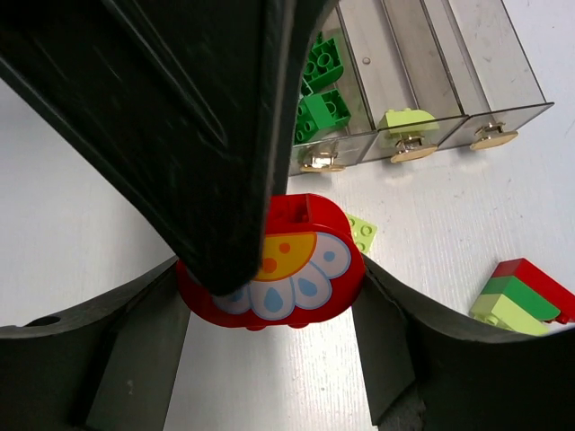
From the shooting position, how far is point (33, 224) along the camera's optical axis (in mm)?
309

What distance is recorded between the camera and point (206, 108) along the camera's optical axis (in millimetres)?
76

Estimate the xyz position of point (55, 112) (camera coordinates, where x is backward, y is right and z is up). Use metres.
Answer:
(-0.069, -0.046, 0.022)

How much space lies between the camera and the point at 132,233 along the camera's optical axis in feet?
1.02

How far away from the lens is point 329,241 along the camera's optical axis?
0.365 ft

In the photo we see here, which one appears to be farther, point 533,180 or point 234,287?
point 533,180

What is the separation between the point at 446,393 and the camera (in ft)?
0.20

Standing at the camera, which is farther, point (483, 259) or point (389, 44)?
point (389, 44)

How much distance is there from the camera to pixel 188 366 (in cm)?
28.9

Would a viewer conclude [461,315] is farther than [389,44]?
No

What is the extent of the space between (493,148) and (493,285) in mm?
141

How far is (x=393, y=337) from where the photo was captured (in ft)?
0.29

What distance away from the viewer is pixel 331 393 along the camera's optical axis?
29.1cm

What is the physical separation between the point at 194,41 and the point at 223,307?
0.264ft

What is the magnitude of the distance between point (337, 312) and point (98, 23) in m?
0.10

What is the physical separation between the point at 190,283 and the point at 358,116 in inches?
9.53

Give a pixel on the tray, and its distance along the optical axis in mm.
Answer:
(431, 53), 377 mm

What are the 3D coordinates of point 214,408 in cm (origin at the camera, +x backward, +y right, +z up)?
(-28.3, -6.0, -15.2)
